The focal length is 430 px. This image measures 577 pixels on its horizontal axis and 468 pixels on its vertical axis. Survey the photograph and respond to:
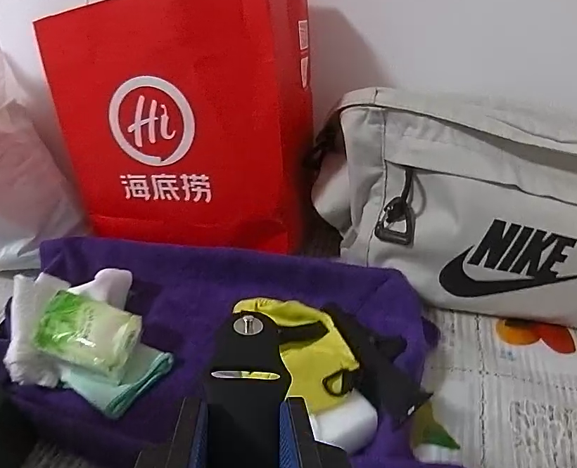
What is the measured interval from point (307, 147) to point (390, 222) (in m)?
0.118

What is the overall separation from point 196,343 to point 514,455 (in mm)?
262

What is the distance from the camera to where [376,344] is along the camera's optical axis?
28.4 cm

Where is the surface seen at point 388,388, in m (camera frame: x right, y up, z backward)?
(0.062, -0.092, -0.247)

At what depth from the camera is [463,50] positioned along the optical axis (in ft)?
1.281

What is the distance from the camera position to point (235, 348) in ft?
0.420

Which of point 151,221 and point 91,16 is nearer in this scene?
point 91,16

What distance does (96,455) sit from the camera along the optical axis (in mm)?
232

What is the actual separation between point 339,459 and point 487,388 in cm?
26.4

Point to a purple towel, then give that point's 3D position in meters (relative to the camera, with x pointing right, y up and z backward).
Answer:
[234,273], at (-0.049, -0.036, -0.392)

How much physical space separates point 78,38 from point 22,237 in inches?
8.82

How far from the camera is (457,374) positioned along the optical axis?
311mm

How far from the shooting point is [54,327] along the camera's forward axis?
28.8 cm

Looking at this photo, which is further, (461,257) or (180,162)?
(180,162)

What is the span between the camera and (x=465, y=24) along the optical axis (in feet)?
1.234

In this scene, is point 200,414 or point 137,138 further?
point 137,138

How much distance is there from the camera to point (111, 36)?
32.1 cm

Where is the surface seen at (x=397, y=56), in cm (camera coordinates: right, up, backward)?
(11.3, 18.4, -40.9)
